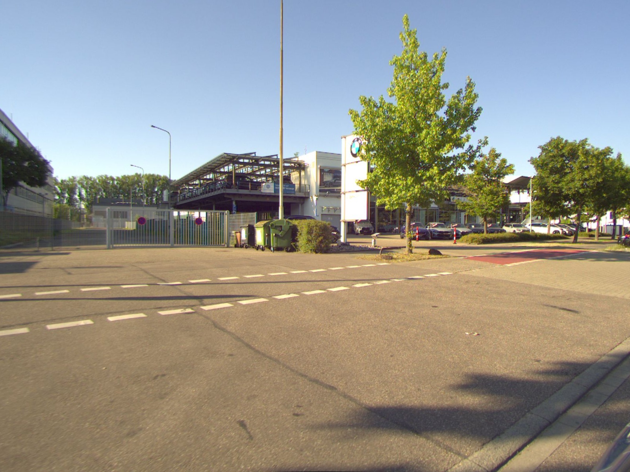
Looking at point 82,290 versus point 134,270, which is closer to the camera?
point 82,290

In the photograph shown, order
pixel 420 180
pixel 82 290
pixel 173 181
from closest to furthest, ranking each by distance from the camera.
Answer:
1. pixel 82 290
2. pixel 420 180
3. pixel 173 181

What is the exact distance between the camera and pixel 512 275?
10819mm

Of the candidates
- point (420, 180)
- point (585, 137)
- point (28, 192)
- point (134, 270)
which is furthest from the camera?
point (28, 192)

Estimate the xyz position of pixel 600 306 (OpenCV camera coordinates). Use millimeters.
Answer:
(5287, 1252, 7109)

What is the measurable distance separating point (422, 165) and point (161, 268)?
10730mm

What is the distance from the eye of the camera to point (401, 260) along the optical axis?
13788mm

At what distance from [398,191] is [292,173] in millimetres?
33841

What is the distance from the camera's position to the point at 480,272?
1115 centimetres

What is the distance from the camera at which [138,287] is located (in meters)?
7.76

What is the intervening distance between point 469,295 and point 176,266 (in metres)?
7.81

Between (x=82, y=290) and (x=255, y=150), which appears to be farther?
(x=255, y=150)

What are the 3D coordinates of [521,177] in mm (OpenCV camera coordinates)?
(30759, -8411, 57437)

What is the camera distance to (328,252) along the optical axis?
54.3 ft

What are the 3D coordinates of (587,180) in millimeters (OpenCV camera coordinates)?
(20626, -4049, 28999)

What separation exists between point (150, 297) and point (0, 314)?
2011mm

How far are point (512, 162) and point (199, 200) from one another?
41812 millimetres

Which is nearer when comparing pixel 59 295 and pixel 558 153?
pixel 59 295

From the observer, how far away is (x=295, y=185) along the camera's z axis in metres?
48.4

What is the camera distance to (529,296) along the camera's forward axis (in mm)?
7795

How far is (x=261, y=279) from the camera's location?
29.9 ft

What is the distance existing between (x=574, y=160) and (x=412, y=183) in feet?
73.3

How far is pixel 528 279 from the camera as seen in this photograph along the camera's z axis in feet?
33.0
